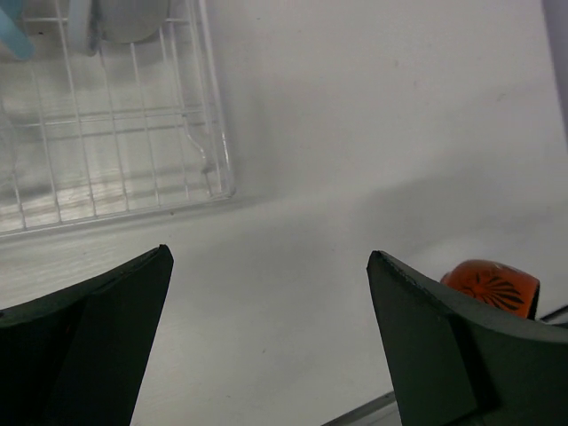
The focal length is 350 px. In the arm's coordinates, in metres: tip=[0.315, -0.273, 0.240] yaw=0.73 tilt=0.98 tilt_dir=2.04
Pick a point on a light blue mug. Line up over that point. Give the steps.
Light blue mug: pixel (14, 37)
Spot straight below the gripper: (201, 243)
Offset right in the picture ≈ -0.140 m
Offset up in the picture ≈ 0.141 m
Picture right, in the arm's axes = (cos(yaw), sin(yaw)) = (cos(0.73), sin(0.73)) = (0.745, 0.667)
Picture up, in the arm's axes = (-sin(yaw), cos(yaw)) = (-0.667, 0.745)
Move = offset right · picture right + offset up · picture up = -0.140 · (0.745, 0.667) + 0.141 · (-0.667, 0.745) = (-0.198, 0.012) m
New position = tip + move = (0.315, -0.273) + (-0.198, 0.012) = (0.117, -0.261) m
Length of the move = √((-0.198)² + 0.012²) = 0.198 m
Lined up to begin with (within 0.02 m)? 0.198 ≥ 0.02, so no
